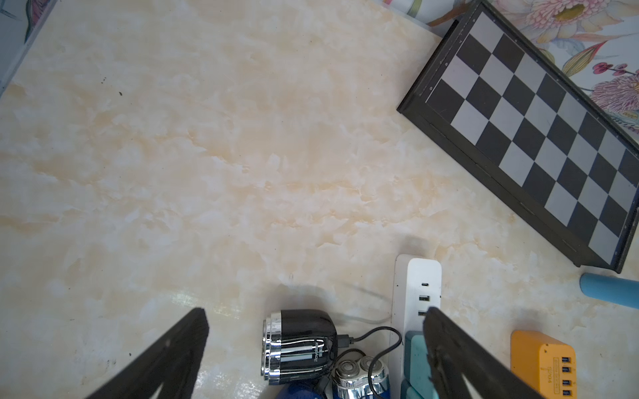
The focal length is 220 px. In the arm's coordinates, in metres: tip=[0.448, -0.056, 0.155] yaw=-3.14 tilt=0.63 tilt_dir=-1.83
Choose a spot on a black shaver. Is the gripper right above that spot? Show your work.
Black shaver: pixel (299, 345)
Where the gripper would land: (291, 266)
Gap right in the image ≈ 0.006 m
Gap up in the image ≈ -0.059 m
Image right, in the arm's axes = (cos(yaw), sin(yaw)) = (cos(-3.14), sin(-3.14)) = (-1.000, -0.002)
Image up, in the arm's axes = (-sin(yaw), cos(yaw)) = (0.002, -1.000)
Move = gap right × image right + gap up × image up = 0.006 × (-1.000, -0.002) + (-0.059) × (0.002, -1.000) = (-0.006, 0.059) m
Goal = tip + move = (0.448, -0.056) + (-0.006, 0.059) = (0.442, 0.003) m
Distance to move = √((-0.006)² + 0.059²) = 0.059 m
Lined up (within 0.02 m)? 0.059 ≥ 0.02, so no
